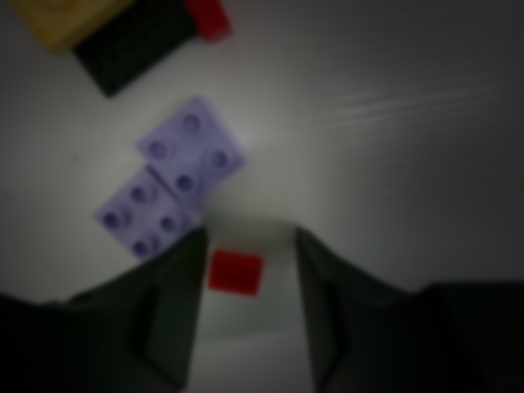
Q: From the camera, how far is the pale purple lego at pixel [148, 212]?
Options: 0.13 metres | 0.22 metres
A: 0.13 metres
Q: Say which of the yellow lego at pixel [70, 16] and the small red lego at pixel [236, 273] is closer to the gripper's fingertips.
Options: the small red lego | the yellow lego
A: the small red lego
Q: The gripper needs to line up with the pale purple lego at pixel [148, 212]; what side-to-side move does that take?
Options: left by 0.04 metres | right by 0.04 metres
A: left by 0.04 metres
